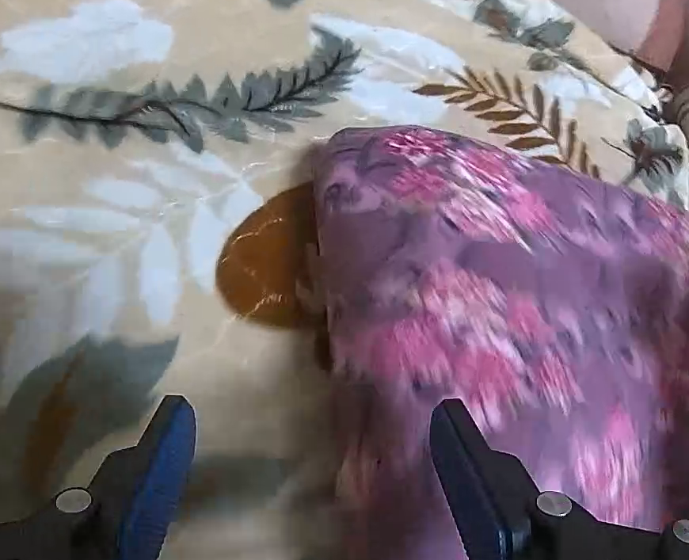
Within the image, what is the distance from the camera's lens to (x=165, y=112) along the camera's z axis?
0.718 feet

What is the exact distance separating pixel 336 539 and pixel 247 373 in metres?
0.071

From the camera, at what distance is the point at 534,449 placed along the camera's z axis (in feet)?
0.483

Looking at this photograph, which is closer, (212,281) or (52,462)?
(52,462)

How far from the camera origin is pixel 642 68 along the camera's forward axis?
0.485 metres

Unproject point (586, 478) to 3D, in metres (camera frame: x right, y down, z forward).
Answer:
(0.090, 0.071, 0.152)

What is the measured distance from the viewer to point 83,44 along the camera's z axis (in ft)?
0.716

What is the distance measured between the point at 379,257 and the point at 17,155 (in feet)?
0.544

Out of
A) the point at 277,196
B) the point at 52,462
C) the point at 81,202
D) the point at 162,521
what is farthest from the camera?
the point at 277,196

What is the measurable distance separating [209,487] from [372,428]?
0.062 metres

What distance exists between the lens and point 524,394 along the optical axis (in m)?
0.155

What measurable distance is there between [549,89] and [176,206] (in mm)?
335

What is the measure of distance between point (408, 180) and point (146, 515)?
0.477 ft

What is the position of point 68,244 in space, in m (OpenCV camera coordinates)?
(-0.110, -0.015, 0.172)

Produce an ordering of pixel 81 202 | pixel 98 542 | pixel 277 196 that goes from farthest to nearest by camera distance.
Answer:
pixel 277 196, pixel 81 202, pixel 98 542

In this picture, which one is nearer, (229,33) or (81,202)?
(81,202)

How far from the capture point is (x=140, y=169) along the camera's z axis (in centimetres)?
20.0

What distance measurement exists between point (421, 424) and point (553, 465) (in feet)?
0.180

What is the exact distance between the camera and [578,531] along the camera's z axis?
0.223 feet

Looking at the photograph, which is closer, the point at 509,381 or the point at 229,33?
the point at 509,381

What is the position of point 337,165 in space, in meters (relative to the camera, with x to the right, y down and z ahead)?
(-0.002, -0.046, 0.191)

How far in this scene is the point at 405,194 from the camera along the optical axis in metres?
0.178

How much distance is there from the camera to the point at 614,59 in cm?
45.8
